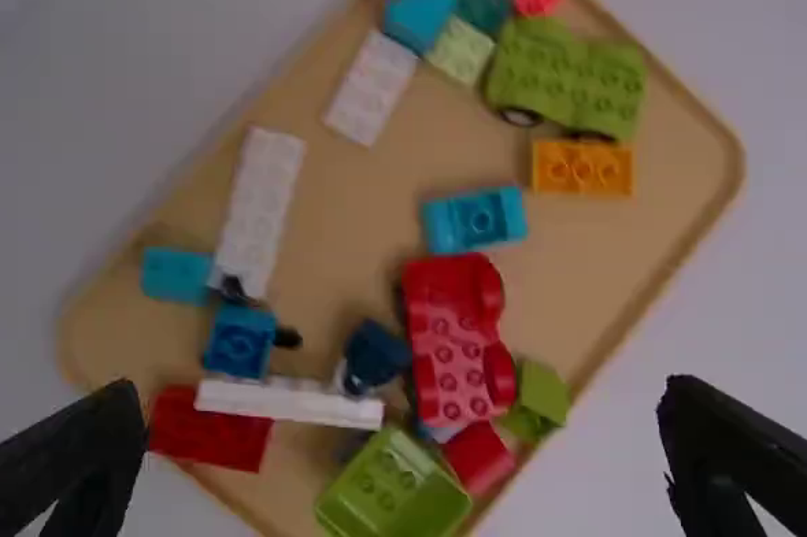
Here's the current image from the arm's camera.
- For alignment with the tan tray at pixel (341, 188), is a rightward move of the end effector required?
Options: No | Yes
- No
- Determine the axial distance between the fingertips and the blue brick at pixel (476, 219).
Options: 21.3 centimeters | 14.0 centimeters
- 21.3 centimeters
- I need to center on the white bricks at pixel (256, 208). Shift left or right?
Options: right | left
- left
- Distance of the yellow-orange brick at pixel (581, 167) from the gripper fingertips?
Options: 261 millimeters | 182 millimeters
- 261 millimeters
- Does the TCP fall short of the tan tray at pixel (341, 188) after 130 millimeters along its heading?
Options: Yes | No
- Yes
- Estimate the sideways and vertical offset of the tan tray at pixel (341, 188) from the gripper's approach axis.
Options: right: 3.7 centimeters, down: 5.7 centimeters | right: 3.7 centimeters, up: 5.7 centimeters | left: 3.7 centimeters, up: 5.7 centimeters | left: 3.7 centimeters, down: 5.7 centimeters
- left: 3.7 centimeters, down: 5.7 centimeters
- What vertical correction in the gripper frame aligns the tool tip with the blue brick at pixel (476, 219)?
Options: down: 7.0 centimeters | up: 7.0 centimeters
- down: 7.0 centimeters
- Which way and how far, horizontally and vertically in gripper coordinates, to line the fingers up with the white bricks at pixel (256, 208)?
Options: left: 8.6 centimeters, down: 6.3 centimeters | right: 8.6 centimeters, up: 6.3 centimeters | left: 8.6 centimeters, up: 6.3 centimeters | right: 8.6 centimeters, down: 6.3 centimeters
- left: 8.6 centimeters, down: 6.3 centimeters
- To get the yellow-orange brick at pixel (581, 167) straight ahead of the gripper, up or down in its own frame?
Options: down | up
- down
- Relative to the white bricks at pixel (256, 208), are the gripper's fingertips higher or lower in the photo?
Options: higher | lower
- lower
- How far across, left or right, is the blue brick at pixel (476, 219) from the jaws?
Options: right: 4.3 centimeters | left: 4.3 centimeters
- right: 4.3 centimeters
